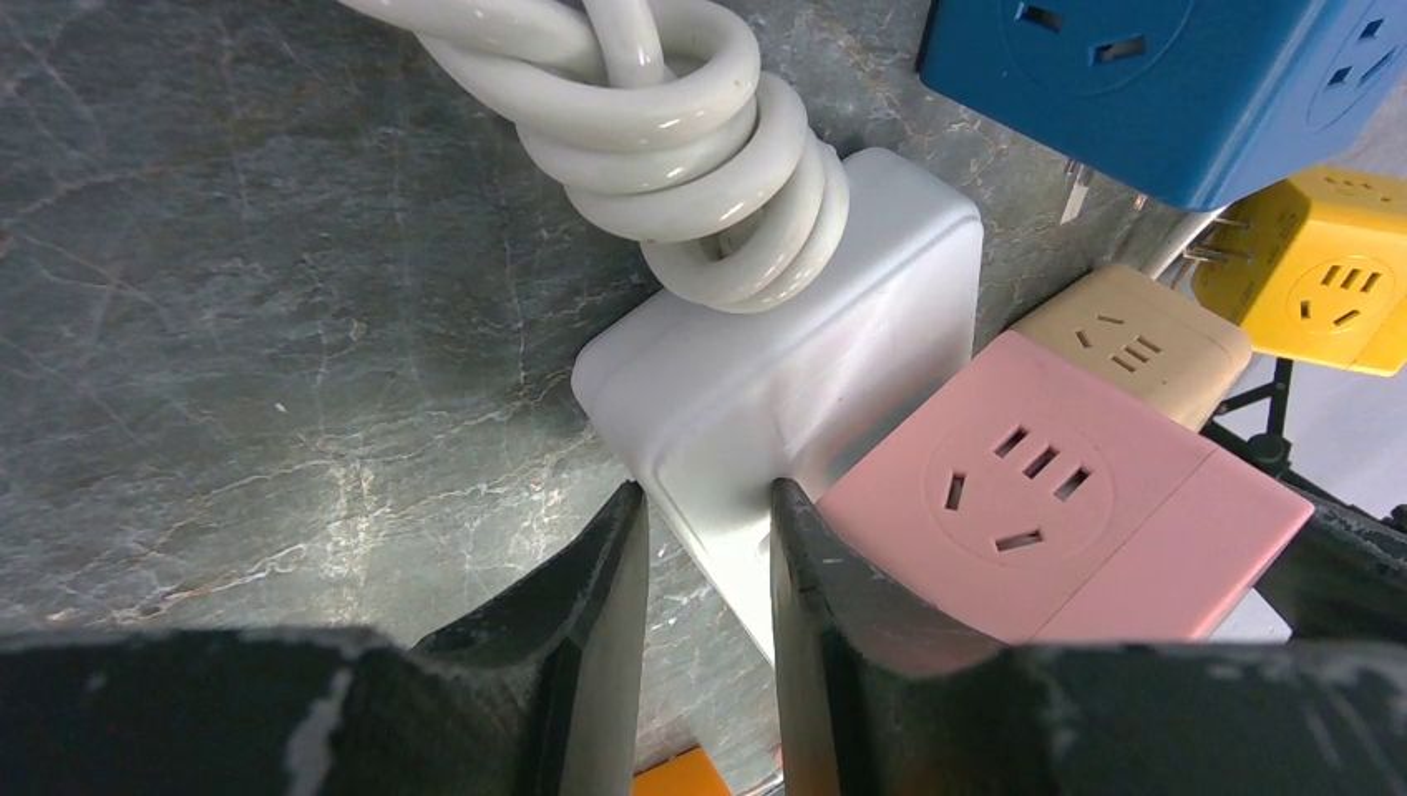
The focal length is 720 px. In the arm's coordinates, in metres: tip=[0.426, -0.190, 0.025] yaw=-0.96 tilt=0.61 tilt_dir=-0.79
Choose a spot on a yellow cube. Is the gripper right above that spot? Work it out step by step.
Yellow cube: pixel (1306, 277)
Spot straight below the gripper: (705, 490)
Gap right in the picture ≈ 0.242 m
Gap up in the picture ≈ -0.030 m (as if seen from straight overhead; perspective puts the point's pixel above the landing spot)
Picture right, in the arm's axes = (cos(yaw), sin(yaw)) = (cos(-0.96), sin(-0.96)) = (0.574, -0.819)
Picture up, in the arm's axes = (-sin(yaw), cos(yaw)) = (0.819, 0.574)
Move = gap right × picture right + gap up × picture up = 0.242 × (0.574, -0.819) + (-0.030) × (0.819, 0.574) = (0.114, -0.215) m
Goal = tip + move = (0.426, -0.190) + (0.114, -0.215) = (0.540, -0.405) m
Length of the move = √(0.114² + (-0.215)²) = 0.243 m
Lined up (within 0.02 m)? 0.243 ≥ 0.02, so no
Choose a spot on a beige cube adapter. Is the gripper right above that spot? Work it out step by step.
Beige cube adapter: pixel (1120, 327)
Spot straight below the gripper: (705, 490)
Gap right in the picture ≈ 0.157 m
Gap up in the picture ≈ -0.027 m (as if seen from straight overhead; perspective puts the point's pixel above the landing spot)
Picture right, in the arm's axes = (cos(yaw), sin(yaw)) = (cos(-0.96), sin(-0.96)) = (0.574, -0.819)
Picture up, in the arm's axes = (-sin(yaw), cos(yaw)) = (0.819, 0.574)
Move = gap right × picture right + gap up × picture up = 0.157 × (0.574, -0.819) + (-0.027) × (0.819, 0.574) = (0.068, -0.144) m
Goal = tip + move = (0.426, -0.190) + (0.068, -0.144) = (0.494, -0.334) m
Length of the move = √(0.068² + (-0.144)²) = 0.159 m
Lined up (within 0.02 m)? 0.159 ≥ 0.02, so no
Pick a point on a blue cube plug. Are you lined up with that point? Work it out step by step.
Blue cube plug: pixel (1198, 95)
Spot straight below the gripper: (705, 490)
Gap right in the picture ≈ 0.062 m
Gap up in the picture ≈ 0.078 m
Picture right, in the arm's axes = (cos(yaw), sin(yaw)) = (cos(-0.96), sin(-0.96)) = (0.574, -0.819)
Picture up, in the arm's axes = (-sin(yaw), cos(yaw)) = (0.819, 0.574)
Move = gap right × picture right + gap up × picture up = 0.062 × (0.574, -0.819) + 0.078 × (0.819, 0.574) = (0.099, -0.006) m
Goal = tip + move = (0.426, -0.190) + (0.099, -0.006) = (0.525, -0.196) m
Length of the move = √(0.099² + (-0.006)²) = 0.099 m
Lined up (within 0.02 m)? 0.099 ≥ 0.02, so no
